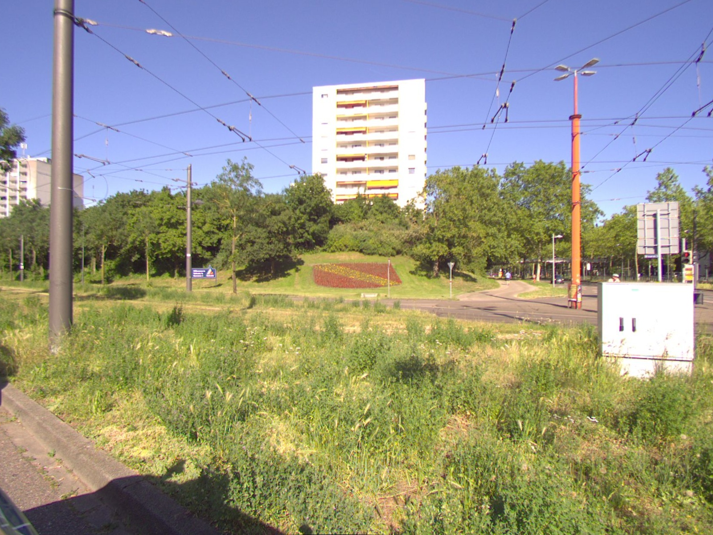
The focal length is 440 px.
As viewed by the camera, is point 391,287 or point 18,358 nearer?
point 18,358

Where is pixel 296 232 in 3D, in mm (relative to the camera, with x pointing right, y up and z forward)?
(-6398, 3619, 46911)

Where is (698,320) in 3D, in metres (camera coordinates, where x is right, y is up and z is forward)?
(4.77, -0.72, 6.43)

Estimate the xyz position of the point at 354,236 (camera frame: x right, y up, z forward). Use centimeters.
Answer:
(-24, 365, 5442)

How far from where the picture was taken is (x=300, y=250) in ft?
177

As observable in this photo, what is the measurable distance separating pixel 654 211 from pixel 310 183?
115 ft

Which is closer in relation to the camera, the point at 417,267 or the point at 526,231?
the point at 417,267

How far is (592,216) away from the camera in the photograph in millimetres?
72869

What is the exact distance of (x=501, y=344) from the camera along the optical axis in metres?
9.56

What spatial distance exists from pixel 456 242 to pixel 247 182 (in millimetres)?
26961

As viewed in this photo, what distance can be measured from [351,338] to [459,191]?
38.6 metres

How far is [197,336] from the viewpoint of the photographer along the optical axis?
24.0 feet

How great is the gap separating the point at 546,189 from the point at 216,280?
5134cm

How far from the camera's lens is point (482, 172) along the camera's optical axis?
75339 millimetres

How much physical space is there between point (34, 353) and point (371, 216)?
58.9 m

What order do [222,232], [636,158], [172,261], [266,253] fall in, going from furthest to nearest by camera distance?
[172,261] > [222,232] > [266,253] > [636,158]

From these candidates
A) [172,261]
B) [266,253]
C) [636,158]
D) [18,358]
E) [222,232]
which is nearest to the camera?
[18,358]

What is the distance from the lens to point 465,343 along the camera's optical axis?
8.50 meters

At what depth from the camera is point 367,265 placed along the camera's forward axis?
5062cm

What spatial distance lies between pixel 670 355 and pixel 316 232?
47.0 m

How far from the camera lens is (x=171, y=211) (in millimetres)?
52844

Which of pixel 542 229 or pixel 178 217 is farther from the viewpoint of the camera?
pixel 542 229

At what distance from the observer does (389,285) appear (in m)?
44.4
